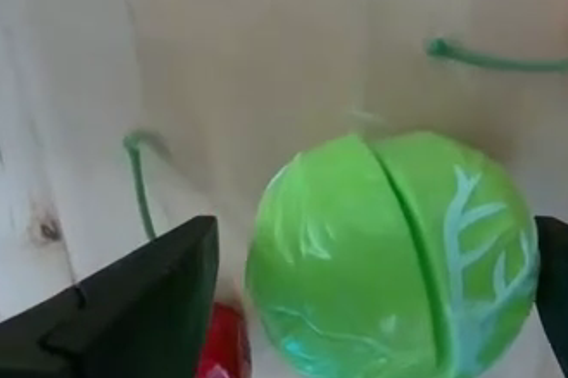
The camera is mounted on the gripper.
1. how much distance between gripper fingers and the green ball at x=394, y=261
19 mm
